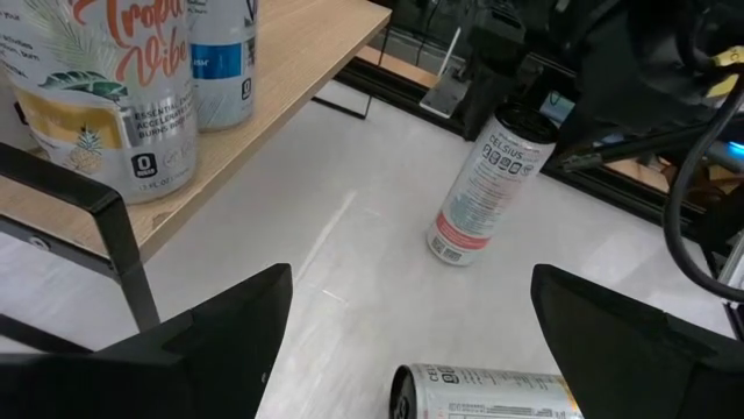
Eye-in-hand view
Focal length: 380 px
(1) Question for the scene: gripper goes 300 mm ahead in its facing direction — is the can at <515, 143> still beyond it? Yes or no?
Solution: no
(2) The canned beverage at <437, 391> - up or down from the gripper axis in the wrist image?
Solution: down
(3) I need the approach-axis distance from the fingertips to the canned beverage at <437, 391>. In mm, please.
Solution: 80 mm
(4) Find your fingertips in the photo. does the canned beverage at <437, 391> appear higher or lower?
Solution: lower
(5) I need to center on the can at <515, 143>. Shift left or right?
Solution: right
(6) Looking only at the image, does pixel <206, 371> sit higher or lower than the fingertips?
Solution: lower
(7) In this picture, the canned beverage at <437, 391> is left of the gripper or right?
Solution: right
